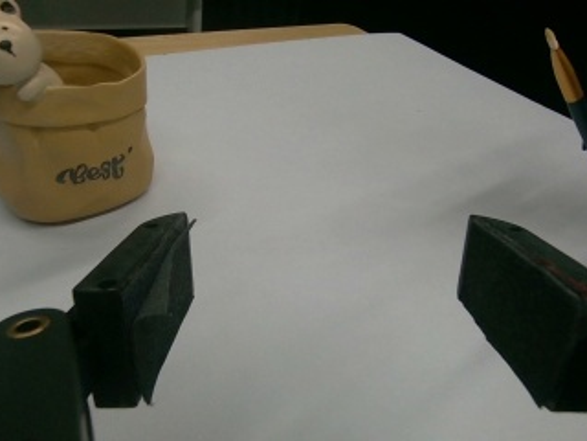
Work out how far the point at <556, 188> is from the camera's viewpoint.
approx. 356 mm
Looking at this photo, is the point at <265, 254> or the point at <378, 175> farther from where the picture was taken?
the point at <378, 175>
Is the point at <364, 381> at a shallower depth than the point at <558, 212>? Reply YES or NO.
YES
